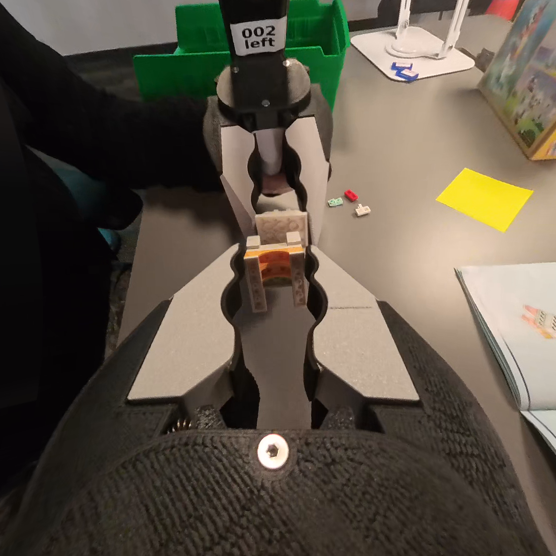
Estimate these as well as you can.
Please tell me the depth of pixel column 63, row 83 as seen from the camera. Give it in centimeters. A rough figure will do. 28
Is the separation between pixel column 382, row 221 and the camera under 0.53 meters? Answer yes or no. yes
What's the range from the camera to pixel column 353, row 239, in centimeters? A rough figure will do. 29
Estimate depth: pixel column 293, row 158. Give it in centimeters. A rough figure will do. 19
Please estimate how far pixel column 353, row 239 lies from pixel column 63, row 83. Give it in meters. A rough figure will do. 0.36
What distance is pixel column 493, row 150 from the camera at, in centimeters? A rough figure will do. 35
